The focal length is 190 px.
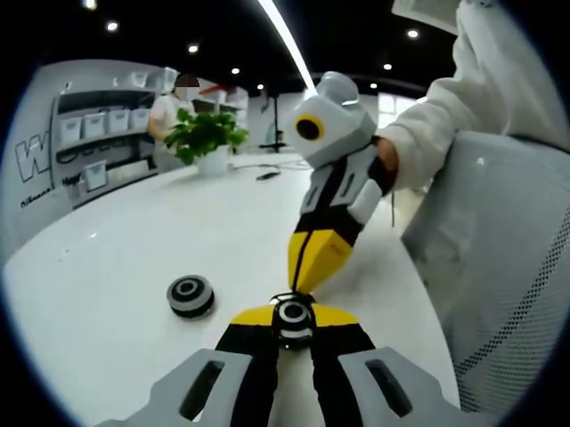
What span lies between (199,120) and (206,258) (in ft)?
2.114

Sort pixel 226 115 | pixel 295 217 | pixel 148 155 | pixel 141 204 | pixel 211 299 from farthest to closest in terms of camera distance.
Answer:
pixel 148 155, pixel 226 115, pixel 141 204, pixel 295 217, pixel 211 299

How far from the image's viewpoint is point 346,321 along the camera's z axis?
0.265 feet

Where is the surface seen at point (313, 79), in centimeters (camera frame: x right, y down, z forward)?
(59.0, -361.0, 391.7)

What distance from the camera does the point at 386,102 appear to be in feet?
13.254

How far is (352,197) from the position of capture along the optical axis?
0.421ft

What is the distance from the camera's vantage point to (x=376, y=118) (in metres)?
4.297

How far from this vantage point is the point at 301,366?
0.317ft

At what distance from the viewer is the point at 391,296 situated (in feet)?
0.489

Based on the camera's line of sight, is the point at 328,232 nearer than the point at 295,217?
Yes

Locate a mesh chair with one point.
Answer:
(500, 267)

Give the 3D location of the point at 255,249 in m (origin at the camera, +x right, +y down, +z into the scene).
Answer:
(-0.044, 0.038, 0.232)

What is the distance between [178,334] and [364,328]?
5.79 inches

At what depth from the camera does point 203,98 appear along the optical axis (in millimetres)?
2534

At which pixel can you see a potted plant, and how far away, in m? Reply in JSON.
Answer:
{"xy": [206, 132], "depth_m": 0.622}

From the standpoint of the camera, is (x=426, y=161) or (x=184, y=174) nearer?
(x=426, y=161)

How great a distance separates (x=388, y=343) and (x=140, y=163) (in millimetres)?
2797

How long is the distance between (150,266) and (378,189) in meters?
0.263

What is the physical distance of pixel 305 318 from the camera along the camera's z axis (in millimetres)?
116
